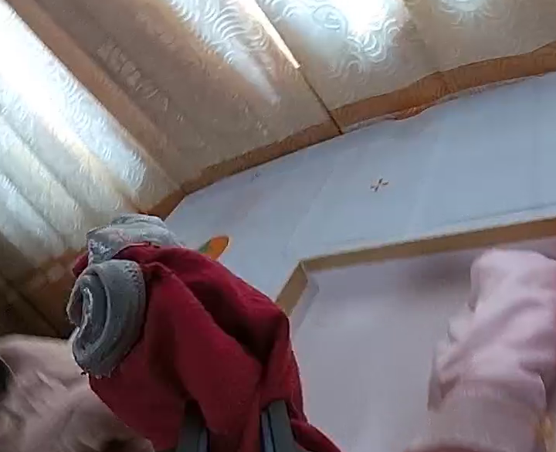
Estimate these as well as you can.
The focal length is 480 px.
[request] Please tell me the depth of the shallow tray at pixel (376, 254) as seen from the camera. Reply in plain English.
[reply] The camera is 12.6 inches from the shallow tray at pixel (376, 254).
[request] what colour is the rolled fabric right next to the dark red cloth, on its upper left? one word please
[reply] grey
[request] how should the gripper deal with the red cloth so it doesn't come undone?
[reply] keep a gentle, steady hold on it and move slowly so the folds stay together.
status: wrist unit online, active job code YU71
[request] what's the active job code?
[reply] the active job code is YU71.
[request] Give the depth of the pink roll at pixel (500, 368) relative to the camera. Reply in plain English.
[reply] 6.7 inches or so.
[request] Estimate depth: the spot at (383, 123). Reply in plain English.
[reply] The camera is 22.0 inches from the spot at (383, 123).
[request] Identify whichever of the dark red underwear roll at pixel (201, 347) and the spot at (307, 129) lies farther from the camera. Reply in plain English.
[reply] The spot at (307, 129), I'd say.
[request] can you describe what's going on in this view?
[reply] a bundle of cloth is up close at the gripper, with more soft fabric off to the sides. behind it are pale flat surfaces with a tan edge, and shiny swirl-patterned material runs across the top. the view is tilted and a bit blurry in places.
